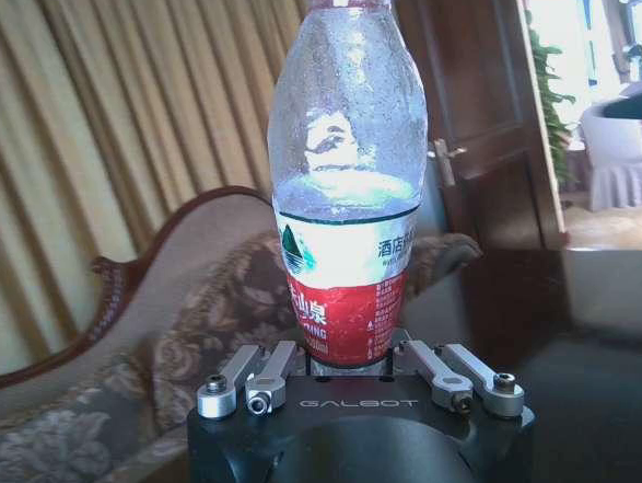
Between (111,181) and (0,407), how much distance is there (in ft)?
3.588

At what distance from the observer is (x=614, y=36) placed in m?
3.625

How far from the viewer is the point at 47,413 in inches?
49.24

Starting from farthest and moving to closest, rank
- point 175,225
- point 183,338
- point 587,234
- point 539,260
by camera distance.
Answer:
point 587,234, point 175,225, point 183,338, point 539,260

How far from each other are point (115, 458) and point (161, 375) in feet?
0.851

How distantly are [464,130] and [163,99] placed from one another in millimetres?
1578

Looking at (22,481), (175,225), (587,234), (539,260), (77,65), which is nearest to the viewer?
(539,260)

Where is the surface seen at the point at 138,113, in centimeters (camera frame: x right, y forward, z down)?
(-93.0, 218.8, -65.3)

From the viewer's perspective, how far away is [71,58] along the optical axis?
1986 mm

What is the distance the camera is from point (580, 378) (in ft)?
1.507

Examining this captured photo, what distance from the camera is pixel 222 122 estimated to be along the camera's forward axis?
8.094ft

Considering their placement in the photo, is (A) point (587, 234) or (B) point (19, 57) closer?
(B) point (19, 57)

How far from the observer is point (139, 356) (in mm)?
1462

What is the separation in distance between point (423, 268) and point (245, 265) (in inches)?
25.87

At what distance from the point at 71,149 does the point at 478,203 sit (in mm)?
1997

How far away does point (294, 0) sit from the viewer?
9.025ft

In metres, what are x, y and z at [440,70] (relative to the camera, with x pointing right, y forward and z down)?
(0.588, 2.106, -0.841)

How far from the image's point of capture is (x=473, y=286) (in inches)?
30.41

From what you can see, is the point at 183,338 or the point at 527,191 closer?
the point at 183,338

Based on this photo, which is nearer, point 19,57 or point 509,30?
point 19,57

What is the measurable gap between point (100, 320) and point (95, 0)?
5.142 feet

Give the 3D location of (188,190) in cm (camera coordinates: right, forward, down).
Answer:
(-71.4, 232.9, -27.8)

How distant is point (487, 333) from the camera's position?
60.0 centimetres
